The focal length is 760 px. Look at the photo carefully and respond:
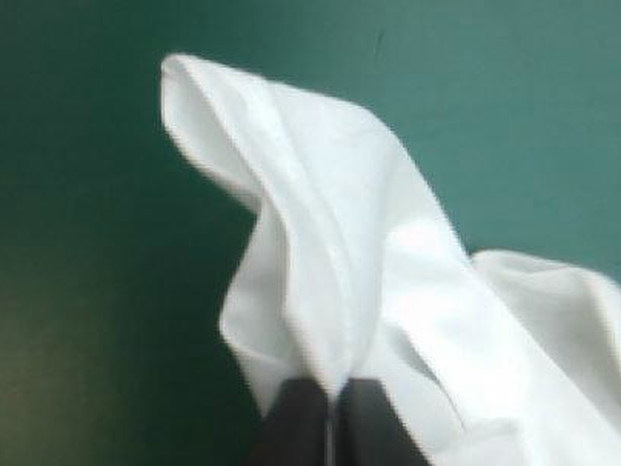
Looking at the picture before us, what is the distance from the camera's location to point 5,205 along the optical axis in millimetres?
236

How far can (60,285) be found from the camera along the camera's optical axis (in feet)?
0.78

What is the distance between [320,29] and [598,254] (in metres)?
0.11

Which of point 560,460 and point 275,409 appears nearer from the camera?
point 275,409

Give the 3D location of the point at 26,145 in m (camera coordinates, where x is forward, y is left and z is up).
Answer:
(0.235, 0.086, 0.027)

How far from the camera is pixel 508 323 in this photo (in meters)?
0.22

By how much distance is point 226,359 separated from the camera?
240 mm

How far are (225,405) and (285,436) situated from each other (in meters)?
0.15

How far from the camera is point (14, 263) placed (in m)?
0.24

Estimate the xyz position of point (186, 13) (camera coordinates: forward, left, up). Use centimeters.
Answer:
(23.1, 3.7, 6.6)

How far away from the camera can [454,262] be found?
0.714 feet

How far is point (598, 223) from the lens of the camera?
0.773ft

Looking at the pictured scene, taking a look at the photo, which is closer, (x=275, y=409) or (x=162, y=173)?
(x=275, y=409)

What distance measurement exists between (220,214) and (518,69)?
10.2cm

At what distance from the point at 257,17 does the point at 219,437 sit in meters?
0.13

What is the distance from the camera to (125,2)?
231 millimetres

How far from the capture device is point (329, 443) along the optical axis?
0.11 meters

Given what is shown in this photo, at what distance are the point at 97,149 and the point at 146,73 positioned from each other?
2.8cm

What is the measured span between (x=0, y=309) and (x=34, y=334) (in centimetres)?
1.3

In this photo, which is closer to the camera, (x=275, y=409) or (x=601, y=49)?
(x=275, y=409)

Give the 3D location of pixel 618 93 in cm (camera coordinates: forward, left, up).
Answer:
(23.2, -9.5, 4.3)
